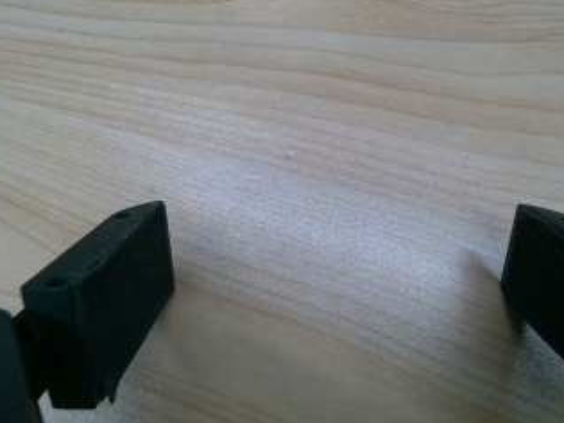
(1) Less than 0.07 meters between the lens and point 473,33? (Y/N)
Solution: N.
(2) What is the distance between the camera and point 267,302, in metres? Just the number.
Solution: 0.099
(3) What's nearer the camera in this picture, point 432,341 or point 38,140?
Solution: point 432,341
